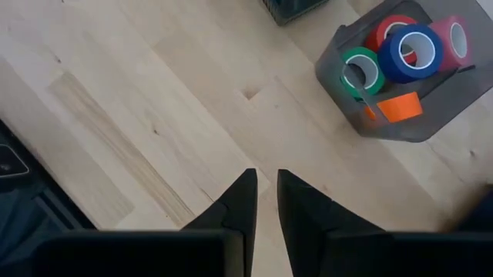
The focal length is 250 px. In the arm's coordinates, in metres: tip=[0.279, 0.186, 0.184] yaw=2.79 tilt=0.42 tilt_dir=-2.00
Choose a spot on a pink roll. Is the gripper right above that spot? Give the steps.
Pink roll: pixel (449, 28)
Where the gripper would land: (248, 162)
Error right in the picture ~ 0.232 m
Error up in the picture ~ 0.158 m
Picture right, in the arm's axes = (cos(yaw), sin(yaw)) = (cos(2.79), sin(2.79)) = (-0.939, 0.344)
Picture up, in the arm's axes = (-sin(yaw), cos(yaw)) = (-0.344, -0.939)
Move = error right * picture right + error up * picture up = 0.232 * (-0.939, 0.344) + 0.158 * (-0.344, -0.939) = (-0.272, -0.069) m
Goal = tip + move = (0.279, 0.186) + (-0.272, -0.069) = (0.007, 0.117) m
Length of the move = sqrt((-0.272)**2 + (-0.069)**2) = 0.281 m
Lined up (within 0.02 m)? 0.281 >= 0.02, so no
